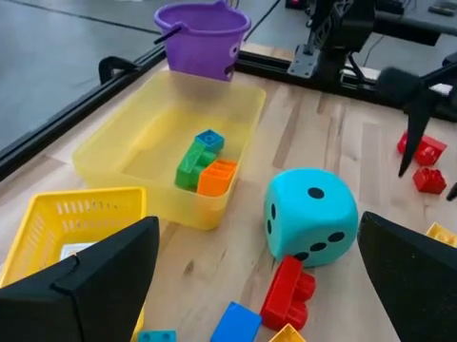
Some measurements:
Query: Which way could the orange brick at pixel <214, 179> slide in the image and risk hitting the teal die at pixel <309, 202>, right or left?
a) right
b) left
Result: a
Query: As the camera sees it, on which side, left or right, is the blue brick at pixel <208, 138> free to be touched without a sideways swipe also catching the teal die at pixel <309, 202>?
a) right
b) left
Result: b
